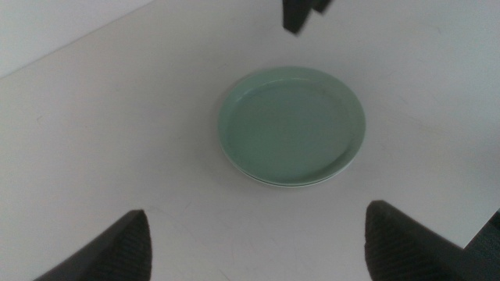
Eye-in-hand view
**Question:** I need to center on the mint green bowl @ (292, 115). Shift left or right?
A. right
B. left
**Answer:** A

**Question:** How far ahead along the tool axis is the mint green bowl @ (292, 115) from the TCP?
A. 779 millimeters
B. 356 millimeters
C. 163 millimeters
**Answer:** B

